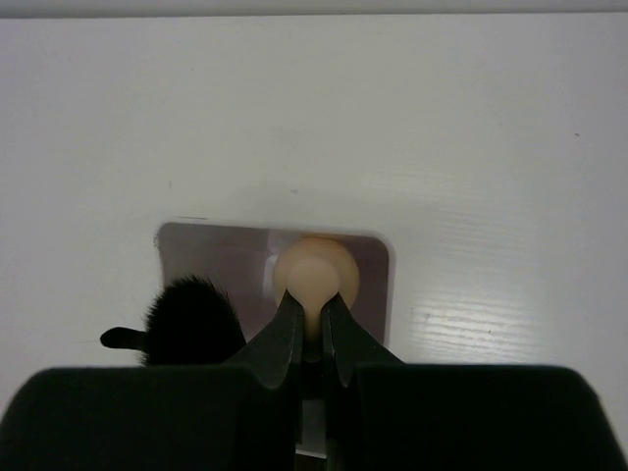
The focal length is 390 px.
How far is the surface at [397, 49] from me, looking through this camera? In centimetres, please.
Approx. 28.2 cm
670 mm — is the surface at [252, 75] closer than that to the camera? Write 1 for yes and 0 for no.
1
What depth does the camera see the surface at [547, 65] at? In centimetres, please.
Approx. 26.2 cm
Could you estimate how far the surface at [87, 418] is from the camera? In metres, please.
Approx. 0.031 m
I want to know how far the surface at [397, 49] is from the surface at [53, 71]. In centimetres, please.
Approx. 29.8 cm
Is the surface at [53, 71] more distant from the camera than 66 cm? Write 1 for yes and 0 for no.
0
